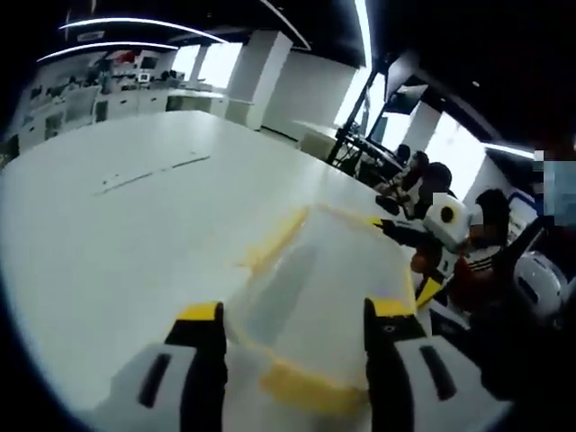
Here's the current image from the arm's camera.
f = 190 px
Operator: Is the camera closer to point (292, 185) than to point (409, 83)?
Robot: yes
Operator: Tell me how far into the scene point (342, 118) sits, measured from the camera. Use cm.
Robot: 415.9
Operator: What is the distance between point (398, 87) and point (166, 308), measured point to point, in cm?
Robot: 136.7
